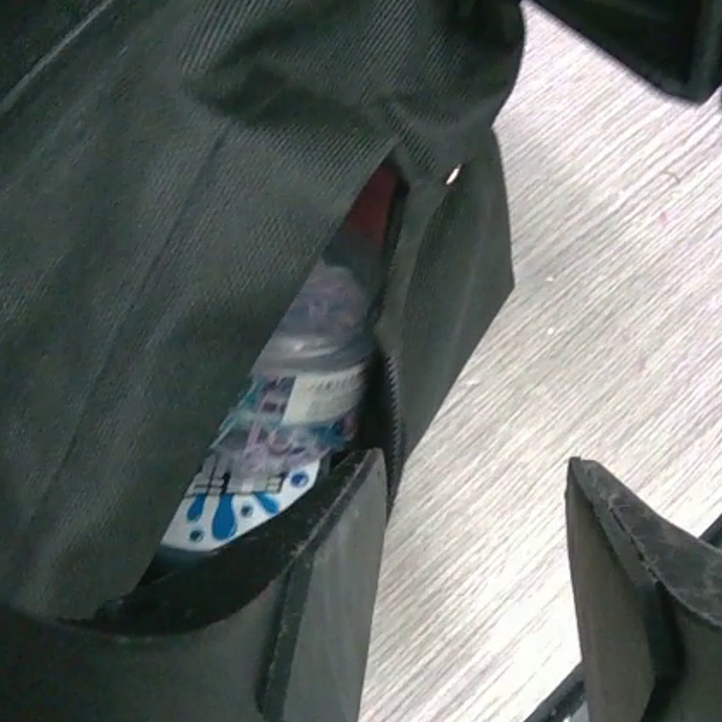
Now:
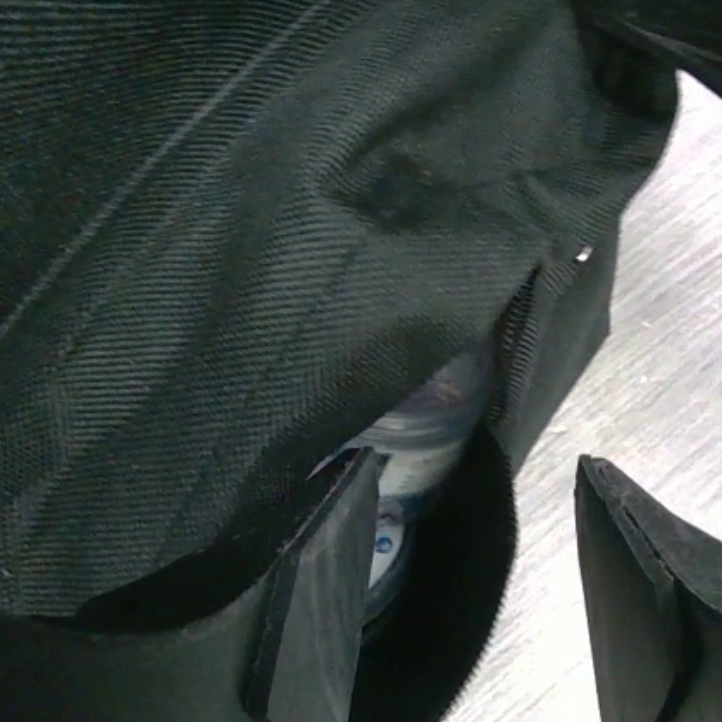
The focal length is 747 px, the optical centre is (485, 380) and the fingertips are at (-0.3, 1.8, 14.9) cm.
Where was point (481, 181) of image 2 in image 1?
[348, 102]
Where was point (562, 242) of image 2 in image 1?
[431, 162]
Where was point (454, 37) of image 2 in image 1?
out of view
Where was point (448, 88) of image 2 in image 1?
[306, 13]
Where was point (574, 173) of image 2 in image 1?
[436, 99]
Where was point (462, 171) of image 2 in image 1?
[328, 90]
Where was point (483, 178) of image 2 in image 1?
[349, 99]
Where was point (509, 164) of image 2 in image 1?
[373, 88]
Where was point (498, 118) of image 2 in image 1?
[359, 45]
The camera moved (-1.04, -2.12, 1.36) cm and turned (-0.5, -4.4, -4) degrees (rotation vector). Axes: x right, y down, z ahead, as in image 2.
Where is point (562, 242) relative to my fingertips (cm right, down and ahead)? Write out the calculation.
In image 1: (431, 162)
Lens distortion: small
Corrected for the turn = (431, 162) rotated by (0.5, 4.4, 4) degrees = (504, 154)
Shift in y = 154 − 242 = -88 px
Pixels from centre = 154 − 380 = -226 px
Depth = (focal length × move down − pixels from centre × move ahead) ÷ shift = (747 × (-2.12) − (-226) × 1.36) ÷ (-88) = (-1583.64 − (-307.36)) ÷ (-88) = -1276.28 ÷ (-88) = 14.5 cm
Right of the camera = (x − centre x) × depth ÷ focal length = (562 − 485) × 14.5 ÷ 747 = 1.5 cm
Down from the camera = (y − centre y) × depth ÷ focal length = (242 − 380) × 14.5 ÷ 747 = -2.7 cm
Offset = (right, down, depth) − fingertips = (1.5, -2.7, 14.5) − (-0.3, 1.8, 14.9) = (1.8, -4.5, -0.4) cm
Between the fingers? no
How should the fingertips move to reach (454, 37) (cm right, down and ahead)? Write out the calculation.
In image 1: out of view, so can't triangulate
Depth ≈ 13.7 cm
Right of the camera = (x − centre x) × depth ÷ focal length = (454 − 485) × 13.7 ÷ 747 = -0.6 cm
Down from the camera = (y − centre y) × depth ÷ focal length = (37 − 380) × 13.7 ÷ 747 = -6.3 cm
Offset = (right, down, depth) − fingertips = (-0.6, -6.3, 13.7) − (-0.3, 1.8, 14.9) = (-0.3, -8.1, -1.2) cm
Between the fingers? no
